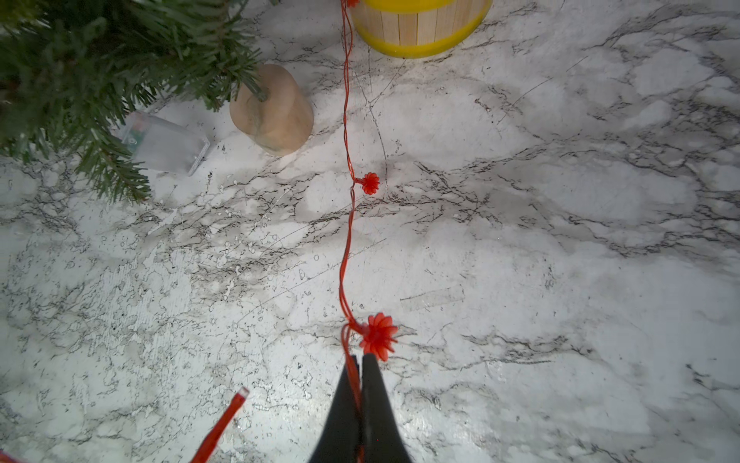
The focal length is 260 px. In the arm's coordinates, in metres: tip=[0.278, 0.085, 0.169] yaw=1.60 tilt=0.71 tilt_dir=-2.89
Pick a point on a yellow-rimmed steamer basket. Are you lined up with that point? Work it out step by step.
Yellow-rimmed steamer basket: pixel (404, 27)
Where the gripper would land if lowered vertically: (392, 321)
Gap right in the picture: about 0.020 m
Gap up in the picture: about 0.262 m
Picture right, in the arm's axes = (cos(yaw), sin(yaw)) = (cos(1.60), sin(1.60)) = (-0.029, 1.000)
Picture up, in the arm's axes = (-sin(yaw), cos(yaw)) = (-1.000, -0.029)
Move = gap right * picture right + gap up * picture up = 0.020 * (-0.029, 1.000) + 0.262 * (-1.000, -0.029) = (-0.263, 0.012) m
Goal = tip + move = (0.278, 0.085) + (-0.263, 0.012) = (0.015, 0.097) m
Distance to move = sqrt((-0.263)^2 + 0.012^2) = 0.263 m
Lined up (within 0.02 m)? 0.263 >= 0.02, so no
